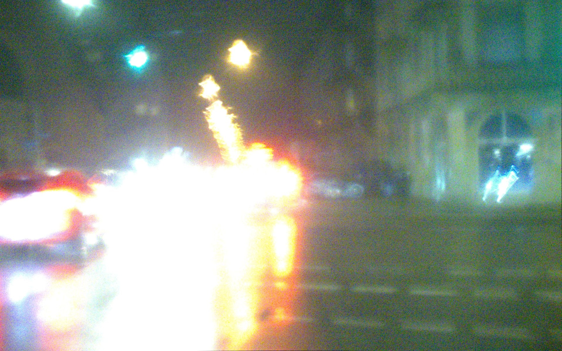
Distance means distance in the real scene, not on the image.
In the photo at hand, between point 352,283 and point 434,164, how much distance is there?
3641 centimetres

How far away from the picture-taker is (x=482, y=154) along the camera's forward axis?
133 feet

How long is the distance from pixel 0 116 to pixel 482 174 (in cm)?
3792

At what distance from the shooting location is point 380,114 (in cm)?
6486

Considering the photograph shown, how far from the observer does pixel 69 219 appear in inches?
640

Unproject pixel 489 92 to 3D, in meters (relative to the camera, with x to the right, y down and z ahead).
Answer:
(8.45, -3.18, 40.36)

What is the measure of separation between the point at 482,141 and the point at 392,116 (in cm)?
1564

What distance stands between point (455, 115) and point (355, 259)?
28872 millimetres

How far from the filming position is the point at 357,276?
11939 mm

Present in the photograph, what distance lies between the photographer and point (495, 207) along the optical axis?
40.6 meters

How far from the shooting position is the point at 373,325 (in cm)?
882

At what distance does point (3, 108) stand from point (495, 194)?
127 feet

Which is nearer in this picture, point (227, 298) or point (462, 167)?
point (227, 298)

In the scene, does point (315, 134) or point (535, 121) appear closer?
point (535, 121)

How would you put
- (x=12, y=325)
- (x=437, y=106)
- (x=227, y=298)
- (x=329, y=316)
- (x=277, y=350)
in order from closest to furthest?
(x=277, y=350)
(x=329, y=316)
(x=227, y=298)
(x=12, y=325)
(x=437, y=106)

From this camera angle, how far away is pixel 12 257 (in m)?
16.2

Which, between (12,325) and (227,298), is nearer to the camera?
(227,298)

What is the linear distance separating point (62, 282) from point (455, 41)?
29066mm

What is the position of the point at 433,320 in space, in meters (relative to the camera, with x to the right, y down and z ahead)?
(1.38, 1.33, 8.98)

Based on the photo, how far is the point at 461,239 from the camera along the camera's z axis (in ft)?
135

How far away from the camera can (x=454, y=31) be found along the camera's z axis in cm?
4229

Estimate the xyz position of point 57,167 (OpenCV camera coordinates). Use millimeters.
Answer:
(-3665, -68, 16574)

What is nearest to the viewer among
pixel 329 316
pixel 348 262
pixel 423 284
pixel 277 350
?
pixel 277 350
